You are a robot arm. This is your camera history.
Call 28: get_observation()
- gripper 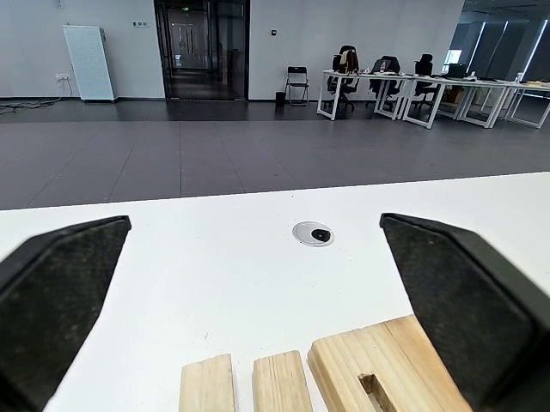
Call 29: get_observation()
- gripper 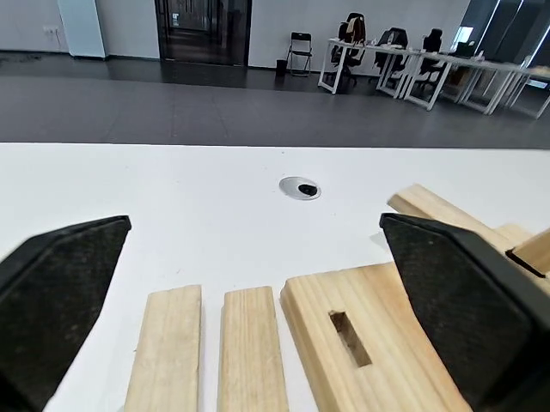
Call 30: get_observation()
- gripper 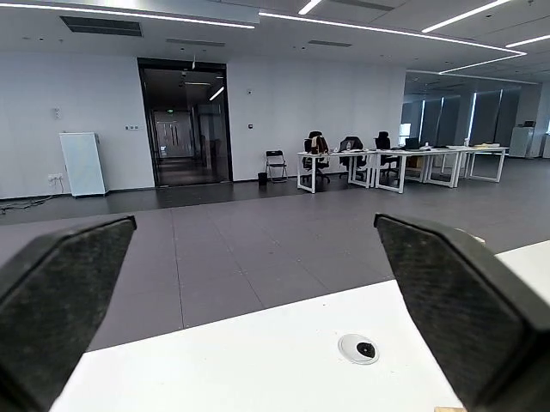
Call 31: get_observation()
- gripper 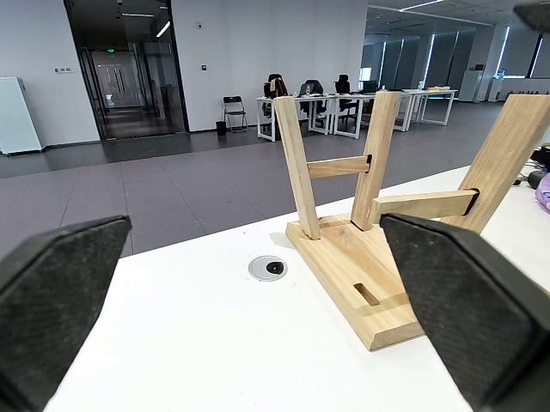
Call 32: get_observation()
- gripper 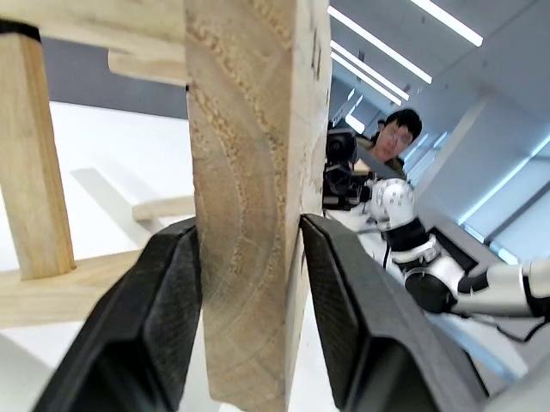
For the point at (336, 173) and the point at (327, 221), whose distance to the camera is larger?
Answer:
point at (336, 173)
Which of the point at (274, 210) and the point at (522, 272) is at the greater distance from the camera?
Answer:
point at (522, 272)
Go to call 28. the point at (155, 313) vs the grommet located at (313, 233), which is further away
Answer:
grommet located at (313, 233)
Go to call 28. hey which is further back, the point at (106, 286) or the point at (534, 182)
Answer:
point at (534, 182)
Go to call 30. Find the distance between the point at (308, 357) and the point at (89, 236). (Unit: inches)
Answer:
15.4
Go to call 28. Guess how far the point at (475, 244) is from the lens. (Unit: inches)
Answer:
2.4
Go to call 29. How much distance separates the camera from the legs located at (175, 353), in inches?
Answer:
6.1
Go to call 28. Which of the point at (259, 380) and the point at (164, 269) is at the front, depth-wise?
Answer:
point at (259, 380)
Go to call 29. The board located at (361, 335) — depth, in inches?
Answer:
6.9
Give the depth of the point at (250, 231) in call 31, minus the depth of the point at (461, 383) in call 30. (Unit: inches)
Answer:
17.7
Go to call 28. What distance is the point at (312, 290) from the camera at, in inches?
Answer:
11.3
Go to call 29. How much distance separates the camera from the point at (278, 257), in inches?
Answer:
10.2
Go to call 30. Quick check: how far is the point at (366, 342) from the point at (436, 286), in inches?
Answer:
16.1
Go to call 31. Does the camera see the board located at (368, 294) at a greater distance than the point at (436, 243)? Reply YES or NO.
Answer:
YES
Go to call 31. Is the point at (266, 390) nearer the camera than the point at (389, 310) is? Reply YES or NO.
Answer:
YES
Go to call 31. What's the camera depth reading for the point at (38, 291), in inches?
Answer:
2.1
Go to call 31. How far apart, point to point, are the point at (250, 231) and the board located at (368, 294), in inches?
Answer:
10.2
